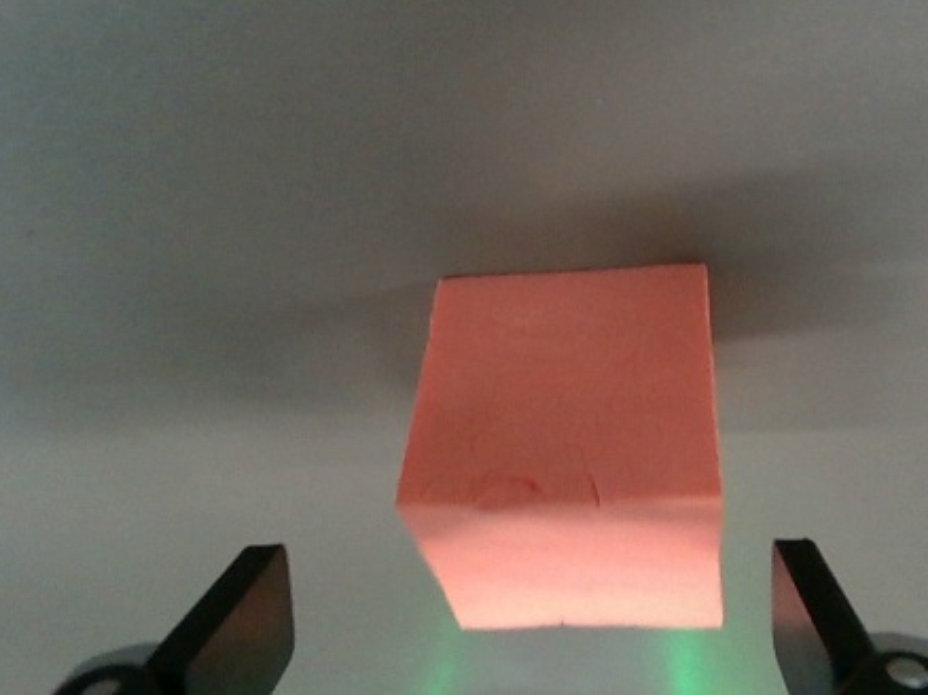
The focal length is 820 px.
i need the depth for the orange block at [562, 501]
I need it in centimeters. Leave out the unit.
15.5
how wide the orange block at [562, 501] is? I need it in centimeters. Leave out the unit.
6.2
